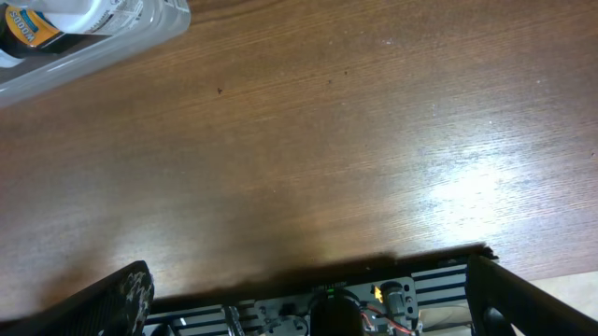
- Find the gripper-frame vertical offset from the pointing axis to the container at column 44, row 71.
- Offset is 0.031 meters up.
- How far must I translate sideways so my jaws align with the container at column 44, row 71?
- 0.271 meters to the left, approximately.
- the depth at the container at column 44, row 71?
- 0.321 meters, roughly.
